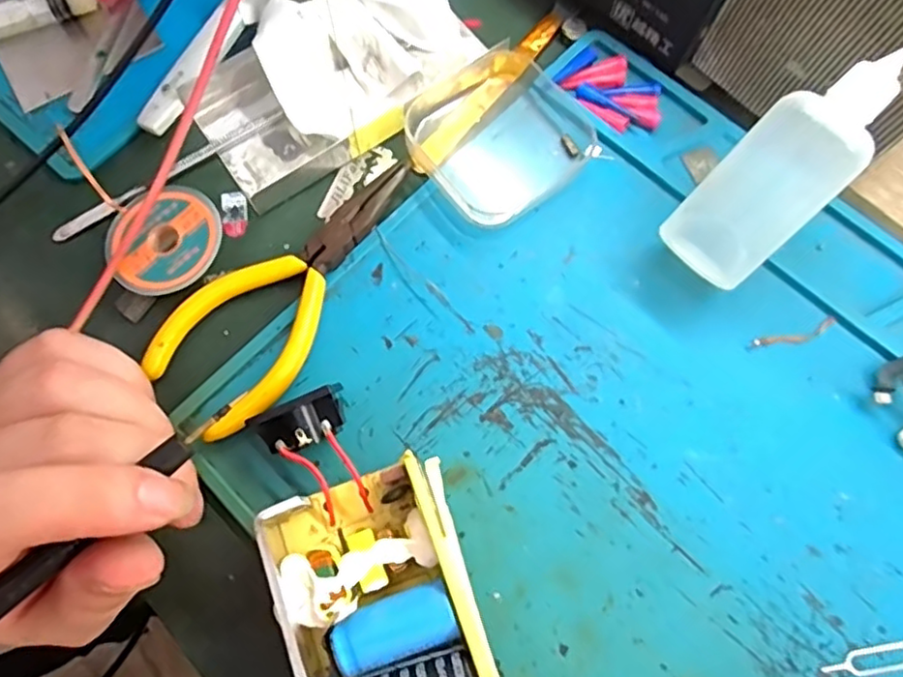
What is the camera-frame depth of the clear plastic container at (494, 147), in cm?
26.4
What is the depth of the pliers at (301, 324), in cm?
24.6
